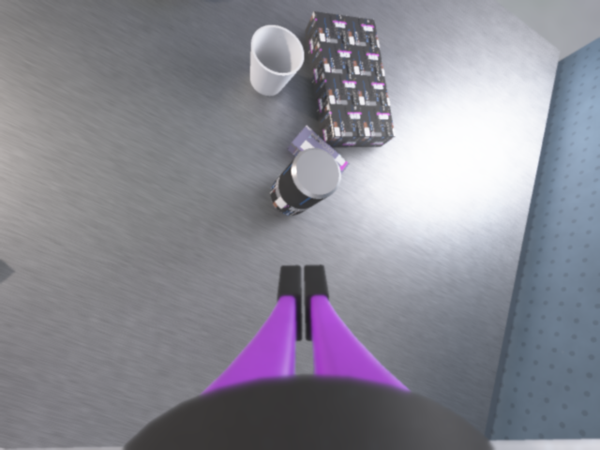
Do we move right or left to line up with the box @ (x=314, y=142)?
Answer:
The box @ (x=314, y=142) lies to the gripper's right.
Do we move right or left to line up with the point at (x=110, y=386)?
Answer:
The point at (x=110, y=386) lies to the gripper's left.
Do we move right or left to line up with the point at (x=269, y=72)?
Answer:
The point at (x=269, y=72) lies to the gripper's left.
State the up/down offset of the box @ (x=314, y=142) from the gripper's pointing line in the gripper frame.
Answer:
From the hand camera's perspective, the box @ (x=314, y=142) is offset from the gripper centerline by 2.2 cm up.
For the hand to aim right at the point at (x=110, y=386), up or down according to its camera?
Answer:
The gripper, to aim squarely at the point at (x=110, y=386), must move in the image down.
